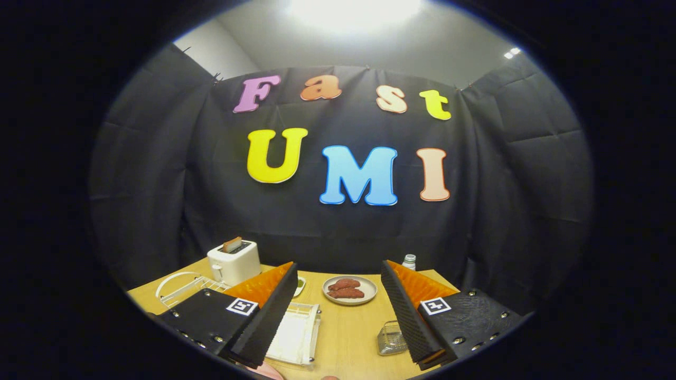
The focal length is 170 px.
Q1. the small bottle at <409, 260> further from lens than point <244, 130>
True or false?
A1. False

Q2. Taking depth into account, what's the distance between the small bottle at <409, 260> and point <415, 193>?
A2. 15.7 inches

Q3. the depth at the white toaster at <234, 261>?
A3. 16.9 inches

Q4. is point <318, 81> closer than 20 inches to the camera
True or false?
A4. False

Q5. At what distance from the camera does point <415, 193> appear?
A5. 30.6 inches

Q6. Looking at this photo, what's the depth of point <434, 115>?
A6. 31.2 inches

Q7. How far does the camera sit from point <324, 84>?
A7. 31.1 inches

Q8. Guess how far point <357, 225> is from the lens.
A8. 30.3 inches

